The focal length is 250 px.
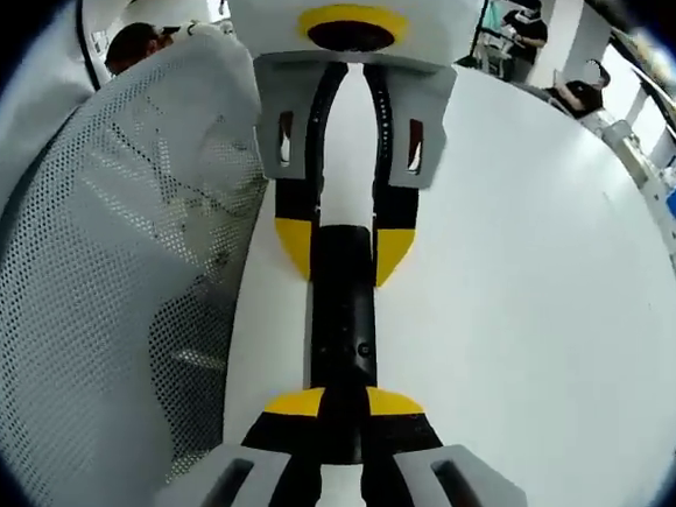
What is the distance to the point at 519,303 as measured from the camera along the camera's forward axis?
0.153 m

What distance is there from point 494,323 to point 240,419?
18.3cm

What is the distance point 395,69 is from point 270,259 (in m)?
0.142

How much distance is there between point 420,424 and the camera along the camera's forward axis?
0.067 meters

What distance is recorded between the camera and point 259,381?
0.129 m

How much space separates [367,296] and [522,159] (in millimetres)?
301

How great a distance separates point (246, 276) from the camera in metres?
0.165

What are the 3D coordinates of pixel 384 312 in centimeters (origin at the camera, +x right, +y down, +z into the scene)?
(2.9, 3.8, 15.2)

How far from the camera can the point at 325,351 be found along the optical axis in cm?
13.5

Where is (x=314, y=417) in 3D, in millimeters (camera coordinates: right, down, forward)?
(-9, 59, 74)

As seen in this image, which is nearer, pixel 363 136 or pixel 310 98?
pixel 310 98

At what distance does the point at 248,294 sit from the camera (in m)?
0.158

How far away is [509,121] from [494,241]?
31.0 centimetres

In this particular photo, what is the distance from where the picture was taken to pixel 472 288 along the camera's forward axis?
160mm

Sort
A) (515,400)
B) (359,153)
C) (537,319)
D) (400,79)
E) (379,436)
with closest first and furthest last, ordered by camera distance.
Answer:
(379,436), (400,79), (515,400), (537,319), (359,153)

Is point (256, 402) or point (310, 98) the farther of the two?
point (256, 402)

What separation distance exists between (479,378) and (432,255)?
0.310ft

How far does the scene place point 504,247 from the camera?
178 millimetres

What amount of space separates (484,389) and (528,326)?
65mm

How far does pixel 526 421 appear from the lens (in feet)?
0.347

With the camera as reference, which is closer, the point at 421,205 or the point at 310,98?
the point at 310,98

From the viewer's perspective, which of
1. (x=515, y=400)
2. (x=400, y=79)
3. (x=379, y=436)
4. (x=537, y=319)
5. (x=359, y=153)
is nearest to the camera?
(x=379, y=436)

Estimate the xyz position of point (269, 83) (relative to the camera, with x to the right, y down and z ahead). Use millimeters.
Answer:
(-32, -82, 94)
